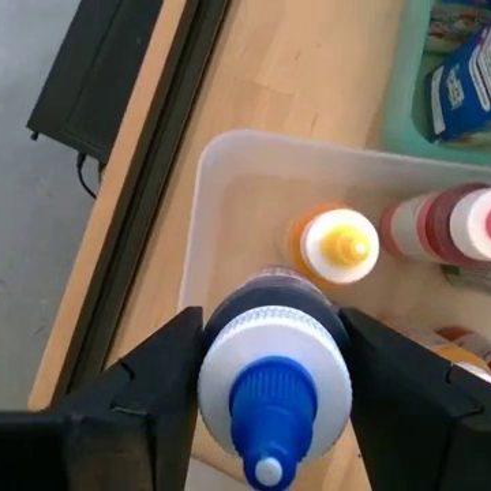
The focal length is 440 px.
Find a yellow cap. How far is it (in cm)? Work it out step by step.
Position in the image: (347, 244)
Endpoints: (330, 231), (360, 261)
Span in pixels = √((360 - 330)² + (261 - 231)²) = 42 px
True span ≈ 1.5 cm
Distance from the camera = focal length × true span / span in pixels = 440 × 1.5 / 42 = 15.7 cm
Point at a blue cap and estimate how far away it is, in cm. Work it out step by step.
Position in the image: (273, 394)
Endpoints: (232, 423), (311, 423)
Span in pixels = 311 - 232 = 79 px
True span ≈ 1.3 cm
Distance from the camera = focal length × true span / span in pixels = 440 × 1.3 / 79 = 7.2 cm
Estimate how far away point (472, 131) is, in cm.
20.5
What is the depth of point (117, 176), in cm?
24.8
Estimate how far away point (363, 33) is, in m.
0.250
